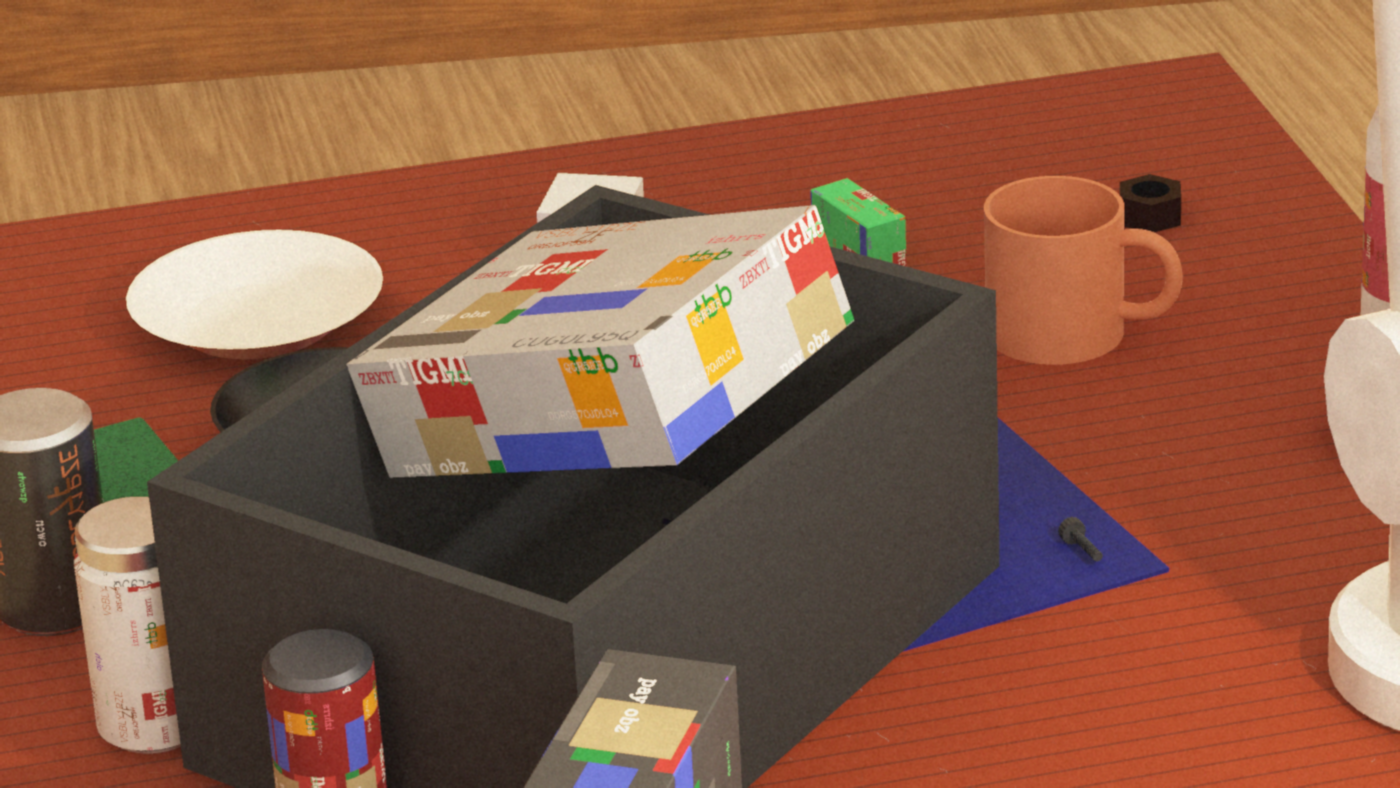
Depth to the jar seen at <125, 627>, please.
2.11 meters

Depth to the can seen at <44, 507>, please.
2.21 meters

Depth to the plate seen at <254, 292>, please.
2.59 meters

